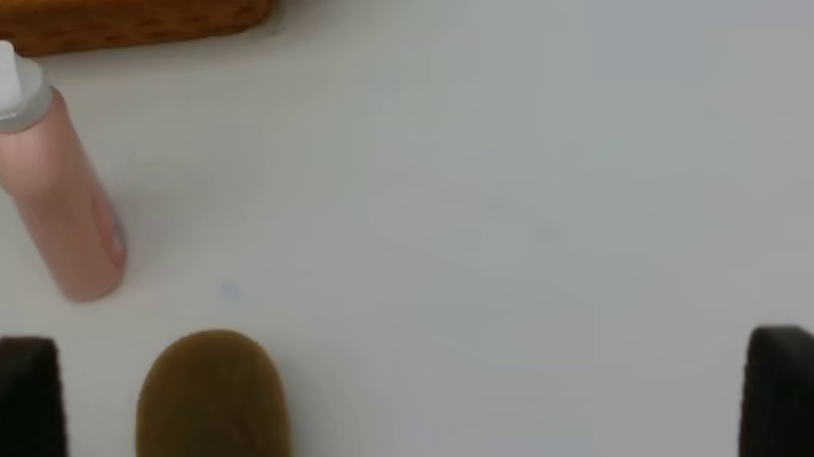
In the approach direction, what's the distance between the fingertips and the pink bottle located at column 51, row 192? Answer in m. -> around 0.250 m
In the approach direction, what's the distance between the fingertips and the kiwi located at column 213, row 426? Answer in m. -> around 0.199 m
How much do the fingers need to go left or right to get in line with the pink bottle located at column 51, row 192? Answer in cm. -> 12.1 cm left
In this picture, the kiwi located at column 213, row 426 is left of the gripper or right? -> left
